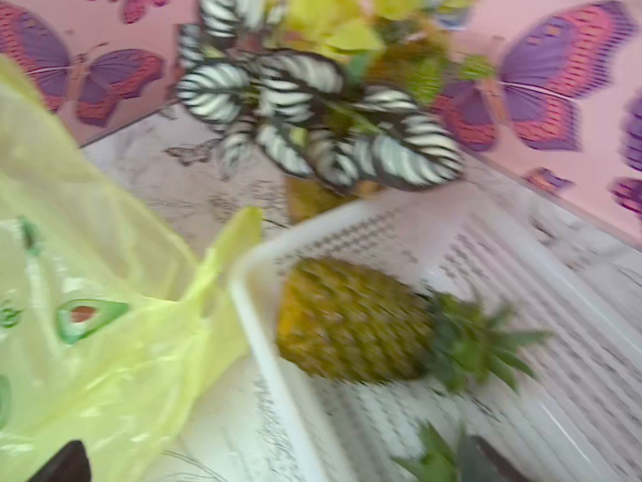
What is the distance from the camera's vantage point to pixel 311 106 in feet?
0.953

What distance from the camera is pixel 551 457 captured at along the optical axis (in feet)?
1.251

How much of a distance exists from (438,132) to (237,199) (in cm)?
34.5

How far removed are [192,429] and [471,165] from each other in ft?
1.615

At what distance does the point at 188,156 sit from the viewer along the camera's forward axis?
0.624m

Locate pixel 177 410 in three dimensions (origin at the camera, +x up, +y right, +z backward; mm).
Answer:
(-133, -123, -341)

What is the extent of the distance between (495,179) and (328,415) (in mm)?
391

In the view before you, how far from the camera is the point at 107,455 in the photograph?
325 millimetres

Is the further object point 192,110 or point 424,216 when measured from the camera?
point 424,216

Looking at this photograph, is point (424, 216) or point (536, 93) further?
point (536, 93)

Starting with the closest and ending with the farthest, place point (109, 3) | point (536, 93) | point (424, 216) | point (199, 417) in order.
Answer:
1. point (199, 417)
2. point (424, 216)
3. point (536, 93)
4. point (109, 3)

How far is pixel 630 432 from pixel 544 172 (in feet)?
1.127

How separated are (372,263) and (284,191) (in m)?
0.153

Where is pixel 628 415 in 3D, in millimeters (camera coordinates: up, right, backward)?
(-125, 234, -355)

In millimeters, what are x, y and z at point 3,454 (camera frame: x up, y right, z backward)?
(-168, -269, -323)

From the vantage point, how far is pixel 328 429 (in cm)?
38.6

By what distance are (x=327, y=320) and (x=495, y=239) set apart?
196 millimetres

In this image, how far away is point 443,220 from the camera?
452 millimetres

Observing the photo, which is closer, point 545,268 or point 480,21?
point 545,268

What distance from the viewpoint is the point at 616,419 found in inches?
14.19

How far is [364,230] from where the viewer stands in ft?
1.422

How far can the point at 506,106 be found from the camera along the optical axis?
0.600m

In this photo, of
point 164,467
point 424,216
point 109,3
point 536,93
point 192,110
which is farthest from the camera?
point 109,3
